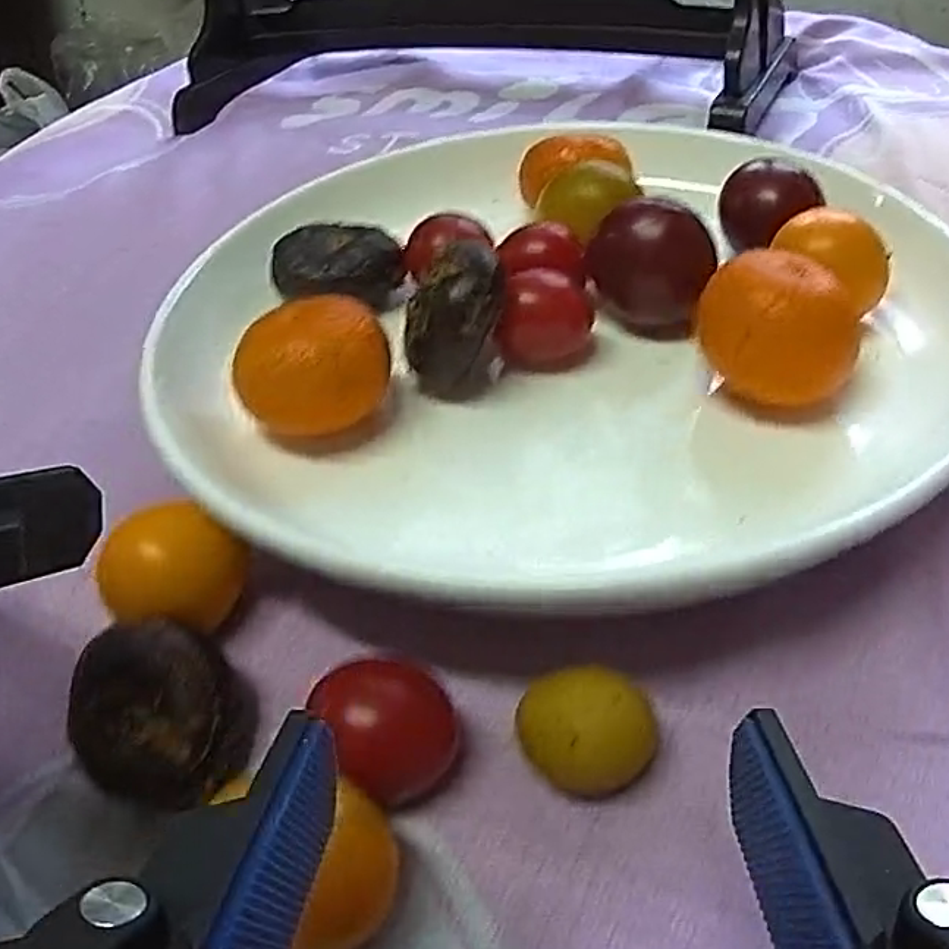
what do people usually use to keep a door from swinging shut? A doorstop
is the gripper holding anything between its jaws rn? No, the jaws are open with nothing gripped between them.
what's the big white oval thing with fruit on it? It's a plate.
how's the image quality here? A bit soft and grainy
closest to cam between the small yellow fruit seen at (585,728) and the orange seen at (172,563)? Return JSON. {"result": "small yellow fruit"}
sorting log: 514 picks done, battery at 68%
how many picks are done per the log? 514 picks
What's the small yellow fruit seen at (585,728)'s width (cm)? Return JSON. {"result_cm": 2.7}
